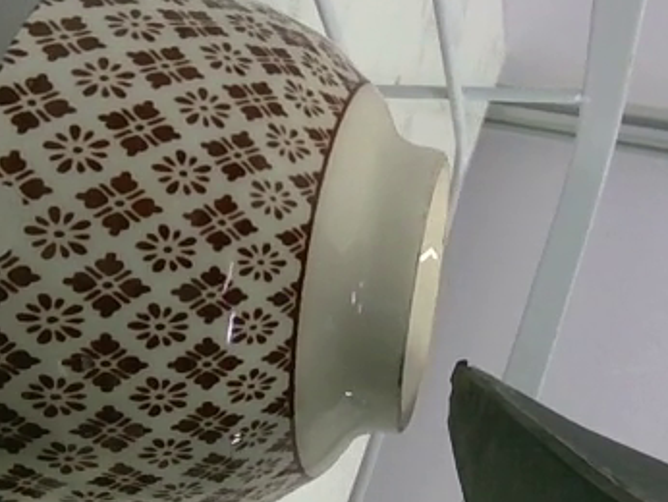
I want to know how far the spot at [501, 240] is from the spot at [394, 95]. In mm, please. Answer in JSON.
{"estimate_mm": 295}
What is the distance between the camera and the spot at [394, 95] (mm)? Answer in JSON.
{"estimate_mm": 406}
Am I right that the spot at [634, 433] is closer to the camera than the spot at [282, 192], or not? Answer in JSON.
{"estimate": false}
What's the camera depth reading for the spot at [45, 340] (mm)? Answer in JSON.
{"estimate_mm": 100}
